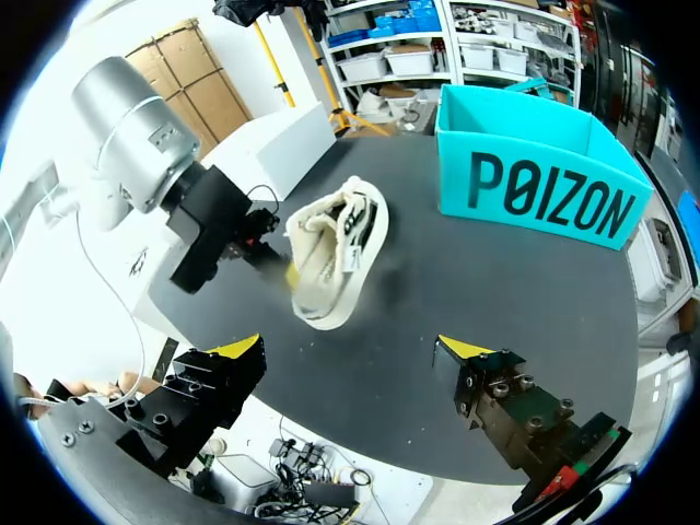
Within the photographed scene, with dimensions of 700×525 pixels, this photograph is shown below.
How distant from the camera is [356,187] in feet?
1.143

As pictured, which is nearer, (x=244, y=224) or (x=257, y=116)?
(x=244, y=224)

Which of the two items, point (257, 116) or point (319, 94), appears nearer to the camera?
point (257, 116)

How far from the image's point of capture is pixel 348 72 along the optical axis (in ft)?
5.662

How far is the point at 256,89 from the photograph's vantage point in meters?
1.397

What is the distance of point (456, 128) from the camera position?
0.454 metres

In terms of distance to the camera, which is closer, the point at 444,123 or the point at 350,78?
the point at 444,123

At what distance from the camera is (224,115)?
1.228 m

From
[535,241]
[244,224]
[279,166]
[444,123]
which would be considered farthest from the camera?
[279,166]

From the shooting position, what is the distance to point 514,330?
228 millimetres

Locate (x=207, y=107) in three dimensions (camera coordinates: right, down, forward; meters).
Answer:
(-0.969, -1.027, 1.090)

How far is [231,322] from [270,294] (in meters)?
0.094

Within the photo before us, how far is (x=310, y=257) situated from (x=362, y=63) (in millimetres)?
2238

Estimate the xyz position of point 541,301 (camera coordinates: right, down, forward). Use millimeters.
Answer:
(264, 58, 233)

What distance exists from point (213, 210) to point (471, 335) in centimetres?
31.4

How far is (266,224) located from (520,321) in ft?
1.052

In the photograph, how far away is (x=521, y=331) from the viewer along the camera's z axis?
22.4 centimetres

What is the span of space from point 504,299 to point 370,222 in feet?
0.732

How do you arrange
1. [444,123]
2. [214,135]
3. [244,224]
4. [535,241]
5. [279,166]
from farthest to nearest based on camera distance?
[214,135] → [279,166] → [444,123] → [535,241] → [244,224]

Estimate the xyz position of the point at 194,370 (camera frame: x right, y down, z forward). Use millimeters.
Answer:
(-57, 40, 63)

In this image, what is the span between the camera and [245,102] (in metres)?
1.350

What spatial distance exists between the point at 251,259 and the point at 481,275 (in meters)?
0.302

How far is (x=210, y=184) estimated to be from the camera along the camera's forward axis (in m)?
0.179
